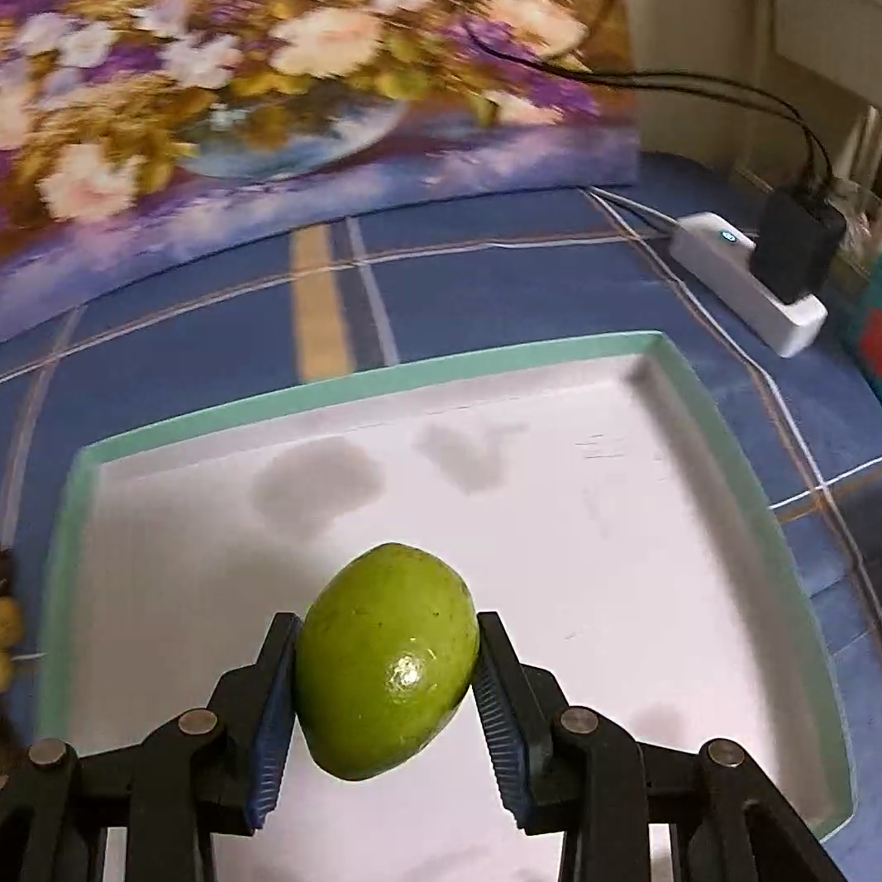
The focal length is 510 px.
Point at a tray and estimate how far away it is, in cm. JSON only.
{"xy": [632, 507], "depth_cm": 19.5}
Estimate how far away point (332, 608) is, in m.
0.10
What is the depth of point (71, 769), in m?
0.06
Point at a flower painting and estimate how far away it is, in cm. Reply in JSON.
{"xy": [260, 111], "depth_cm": 27.3}
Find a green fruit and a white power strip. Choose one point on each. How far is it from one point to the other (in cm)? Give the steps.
Green fruit: pixel (386, 660), depth ≈ 8.9 cm
White power strip: pixel (748, 280), depth ≈ 22.9 cm
Difference across the image ≈ 27.6 cm
Depth difference = 22.9 - 8.9 = 14.0 cm
Distance = √(difference across the image² + depth difference²) = √(27.6² + 14.0²) = 30.9 cm
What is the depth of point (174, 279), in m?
0.34
